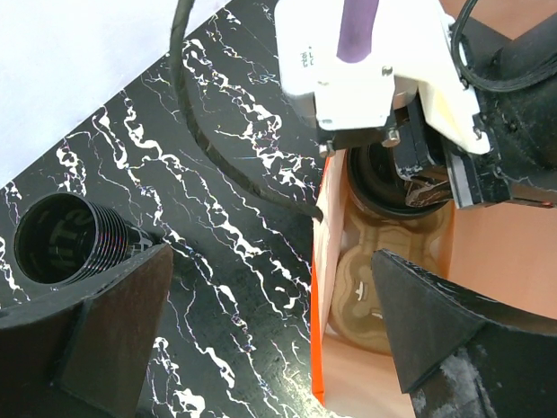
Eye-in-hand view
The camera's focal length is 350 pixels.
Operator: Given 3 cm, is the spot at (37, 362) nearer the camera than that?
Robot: No.
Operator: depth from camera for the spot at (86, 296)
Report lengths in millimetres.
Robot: 87 mm.
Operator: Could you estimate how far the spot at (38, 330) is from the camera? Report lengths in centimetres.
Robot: 7 cm.
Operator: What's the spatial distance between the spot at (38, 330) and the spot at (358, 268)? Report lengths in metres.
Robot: 0.34 m.
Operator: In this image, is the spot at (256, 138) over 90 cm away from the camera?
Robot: No.
